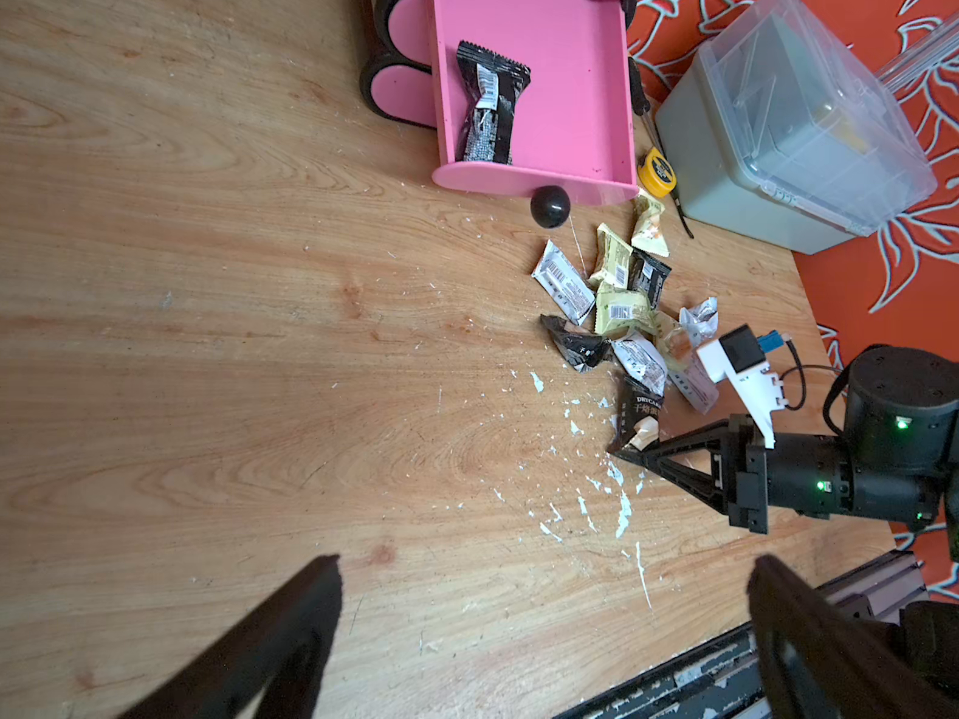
what in-plane offset gets the end effector aligned with the black packet located at 494,76 in the wrist cam view
A: right by 1.3 inches and up by 4.5 inches
B: right by 1.3 inches and down by 4.5 inches
C: left by 1.3 inches and down by 4.5 inches
D: left by 1.3 inches and up by 4.5 inches
Answer: D
what sideways move puts the gripper in line with the white packet located at 555,274?
Answer: right by 0.6 inches
What's the camera depth reading for the white packet located at 555,274?
A: 16.1 inches
B: 7.9 inches
Answer: A
Along the approach direction, how far is the black packet located at 494,76 past the fingertips?
A: 47.7 inches
B: 22.8 inches
C: 10.9 inches
Answer: C
